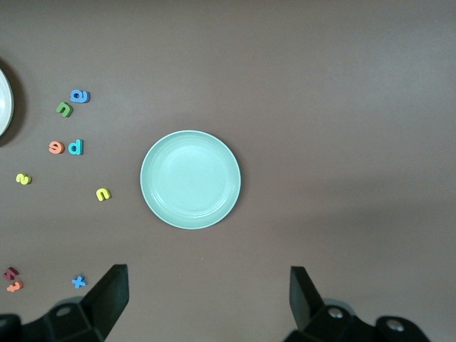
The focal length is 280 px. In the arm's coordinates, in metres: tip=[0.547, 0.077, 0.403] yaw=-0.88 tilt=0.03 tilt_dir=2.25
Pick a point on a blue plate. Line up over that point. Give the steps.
Blue plate: at (190, 174)
Going straight down, the gripper lands at: (229, 179)
Offset right in the picture ~ -0.080 m
Offset up in the picture ~ 0.009 m
Picture right, in the arm's axes = (cos(yaw), sin(yaw)) = (cos(-0.88), sin(-0.88)) = (0.637, -0.771)
Picture up, in the arm's axes = (-sin(yaw), cos(yaw)) = (0.771, 0.637)
Move = offset right * picture right + offset up * picture up = -0.080 * (0.637, -0.771) + 0.009 * (0.771, 0.637) = (-0.044, 0.067) m
Goal = tip + move = (0.547, 0.077) + (-0.044, 0.067) = (0.503, 0.144) m
Length of the move = sqrt((-0.044)**2 + 0.067**2) = 0.080 m
Lined up before the move (within 0.02 m)? 0.080 >= 0.02, so no
